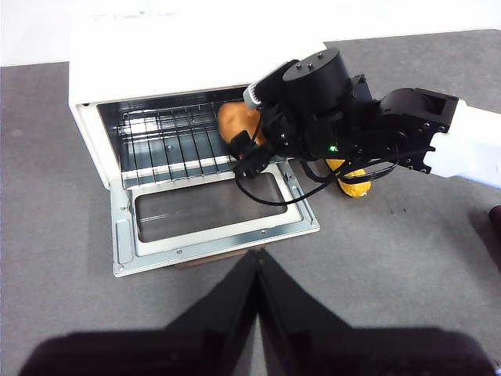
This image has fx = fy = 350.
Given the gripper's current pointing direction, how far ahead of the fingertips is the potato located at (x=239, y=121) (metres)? about 0.378 metres
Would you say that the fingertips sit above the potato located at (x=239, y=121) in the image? no
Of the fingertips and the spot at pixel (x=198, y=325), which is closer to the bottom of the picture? the spot at pixel (x=198, y=325)
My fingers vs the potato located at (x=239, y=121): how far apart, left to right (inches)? 1.0 inches left
